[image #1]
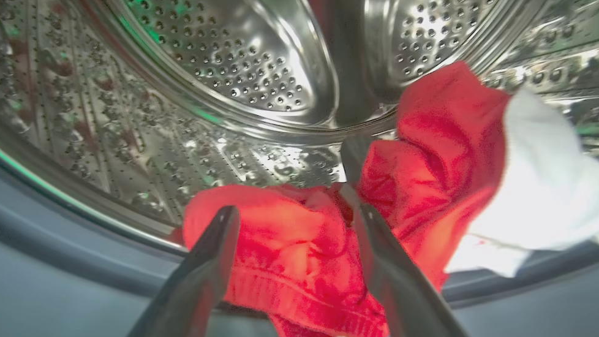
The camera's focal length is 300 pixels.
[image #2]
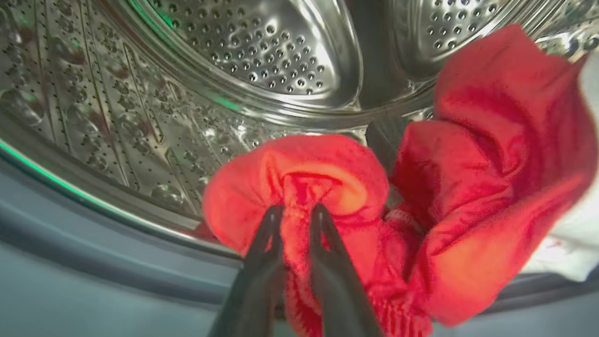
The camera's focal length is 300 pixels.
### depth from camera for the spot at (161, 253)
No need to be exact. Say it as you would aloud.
sixteen centimetres

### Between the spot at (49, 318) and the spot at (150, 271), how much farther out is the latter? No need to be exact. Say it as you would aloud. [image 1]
four centimetres

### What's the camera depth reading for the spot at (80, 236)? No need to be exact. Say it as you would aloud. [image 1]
fifteen centimetres

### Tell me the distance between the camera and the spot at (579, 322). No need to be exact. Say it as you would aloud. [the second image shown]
twelve centimetres

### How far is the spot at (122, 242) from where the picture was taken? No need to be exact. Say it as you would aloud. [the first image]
seventeen centimetres

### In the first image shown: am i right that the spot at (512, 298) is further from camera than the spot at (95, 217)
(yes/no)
no

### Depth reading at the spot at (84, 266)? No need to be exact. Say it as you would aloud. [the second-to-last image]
fifteen centimetres

